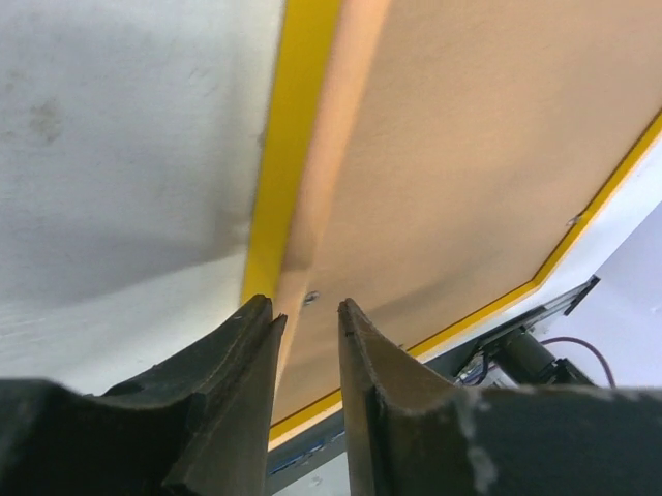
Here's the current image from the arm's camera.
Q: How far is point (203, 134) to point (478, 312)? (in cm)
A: ~33 centimeters
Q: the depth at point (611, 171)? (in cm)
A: ~35 centimeters
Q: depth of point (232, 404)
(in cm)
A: ~8 centimeters
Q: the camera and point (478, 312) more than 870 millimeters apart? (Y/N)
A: N
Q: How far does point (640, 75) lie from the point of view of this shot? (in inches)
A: ~10 inches
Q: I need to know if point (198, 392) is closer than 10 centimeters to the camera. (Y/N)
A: Y
